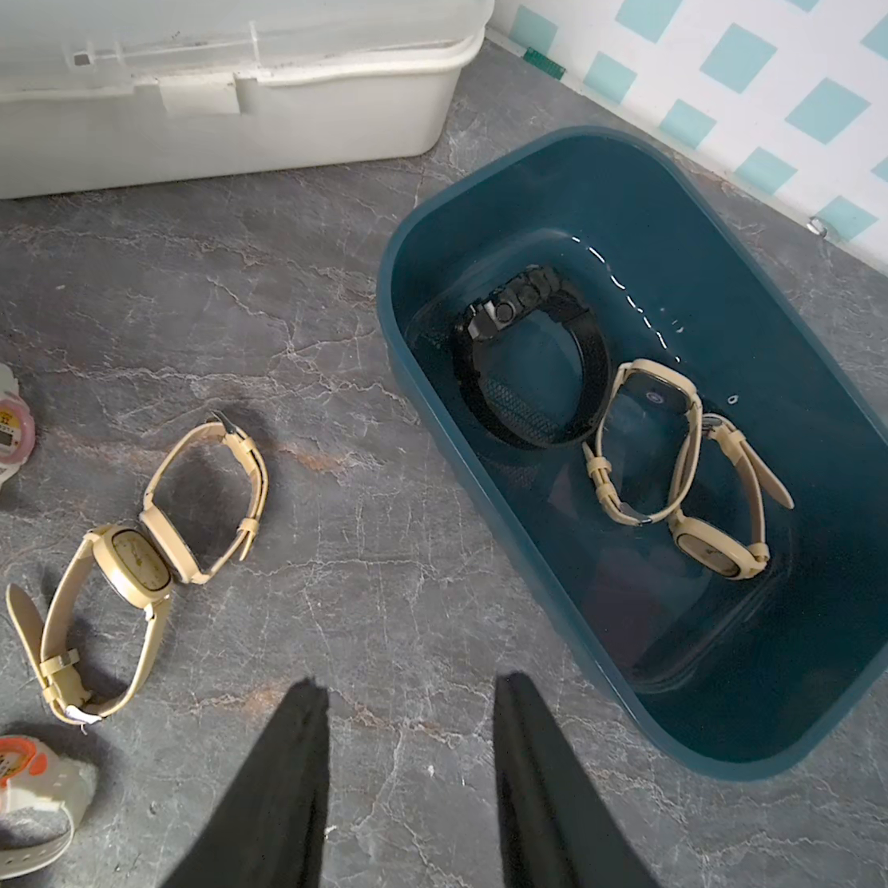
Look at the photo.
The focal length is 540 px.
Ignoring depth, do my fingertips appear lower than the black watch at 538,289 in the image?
yes

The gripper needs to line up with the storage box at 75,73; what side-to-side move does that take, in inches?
left: 5 inches

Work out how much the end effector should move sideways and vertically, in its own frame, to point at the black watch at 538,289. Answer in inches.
right: 2 inches, then up: 1 inch

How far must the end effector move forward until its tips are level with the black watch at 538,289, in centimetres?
18 centimetres

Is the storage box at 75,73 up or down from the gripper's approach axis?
up

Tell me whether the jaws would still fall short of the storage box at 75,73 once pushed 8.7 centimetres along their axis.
yes

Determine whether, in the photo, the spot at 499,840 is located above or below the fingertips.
below

